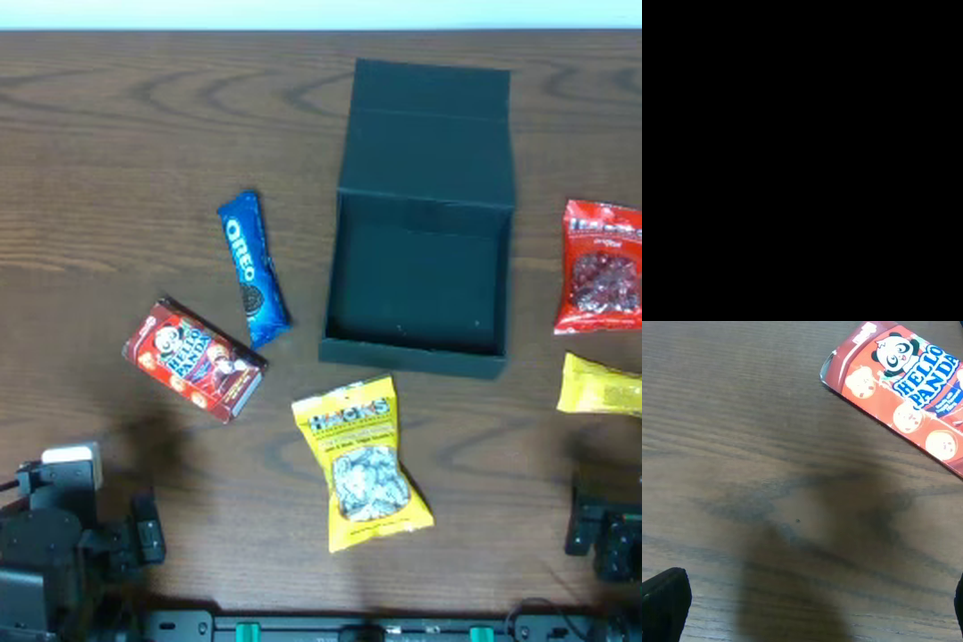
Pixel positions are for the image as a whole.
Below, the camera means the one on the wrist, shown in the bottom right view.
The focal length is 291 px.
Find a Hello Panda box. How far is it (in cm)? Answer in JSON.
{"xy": [930, 400], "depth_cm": 19.9}
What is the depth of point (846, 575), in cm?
19.2
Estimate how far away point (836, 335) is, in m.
0.268
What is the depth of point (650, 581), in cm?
8.2
